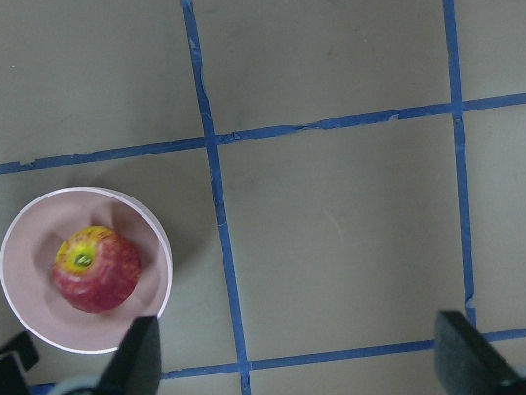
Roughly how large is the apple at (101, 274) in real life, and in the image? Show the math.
Physical span ≈ 7.5 cm
Opposite edges: (67, 239), (125, 298)
Span in pixels = √((125 − 67)² + (298 − 239)²) = 83 px
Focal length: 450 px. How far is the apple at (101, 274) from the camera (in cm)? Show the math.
Depth = focal length × physical span ÷ span in pixels = 450 × 7.5 ÷ 83 = 40.7 cm
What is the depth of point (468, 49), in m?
0.422
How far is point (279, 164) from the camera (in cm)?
44.1
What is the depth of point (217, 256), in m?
0.456
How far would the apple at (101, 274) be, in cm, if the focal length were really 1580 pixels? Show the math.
Depth = focal length × physical span ÷ span in pixels = 1580 × 7.5 ÷ 83 = 142.8 cm
